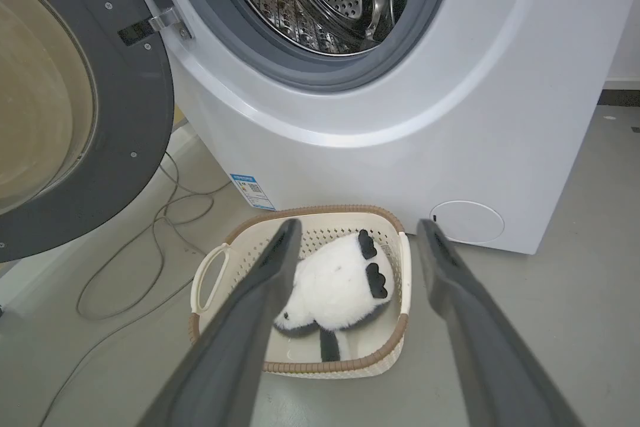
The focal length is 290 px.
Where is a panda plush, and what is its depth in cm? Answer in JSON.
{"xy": [342, 292], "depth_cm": 42.3}
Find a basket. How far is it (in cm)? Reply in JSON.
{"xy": [329, 221], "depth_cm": 49.9}
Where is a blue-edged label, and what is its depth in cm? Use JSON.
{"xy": [245, 181], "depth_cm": 64.1}
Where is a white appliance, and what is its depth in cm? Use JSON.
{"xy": [405, 105], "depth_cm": 37.5}
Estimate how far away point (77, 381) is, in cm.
54.9
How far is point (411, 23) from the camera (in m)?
0.302
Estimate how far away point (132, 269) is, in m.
0.731
